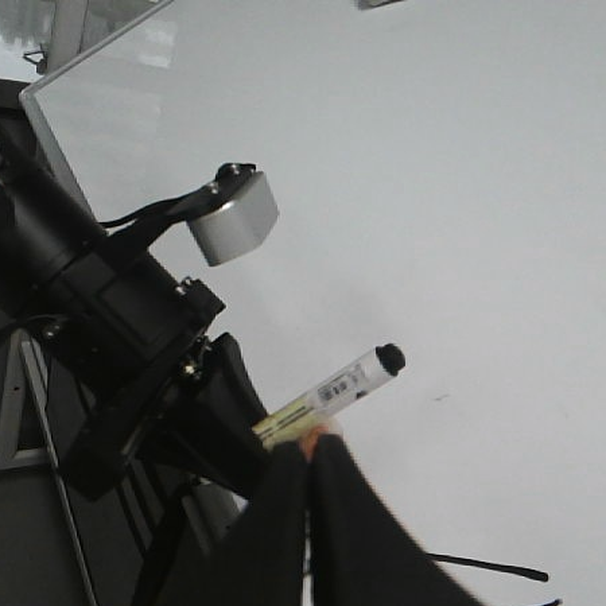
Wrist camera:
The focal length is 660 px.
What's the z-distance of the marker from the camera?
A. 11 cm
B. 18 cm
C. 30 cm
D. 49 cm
C.
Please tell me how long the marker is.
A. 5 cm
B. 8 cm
B.
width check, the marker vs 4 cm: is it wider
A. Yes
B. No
B.
